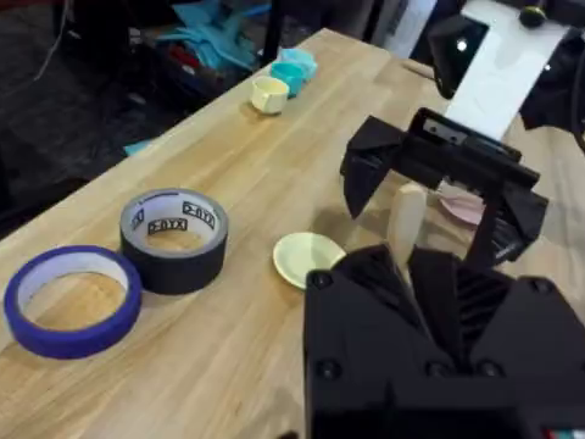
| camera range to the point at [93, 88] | 2288 millimetres |
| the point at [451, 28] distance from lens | 420 millimetres |
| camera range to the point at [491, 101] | 398 millimetres |
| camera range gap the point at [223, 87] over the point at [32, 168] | 322 millimetres |
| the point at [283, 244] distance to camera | 454 millimetres |
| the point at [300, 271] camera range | 440 millimetres |
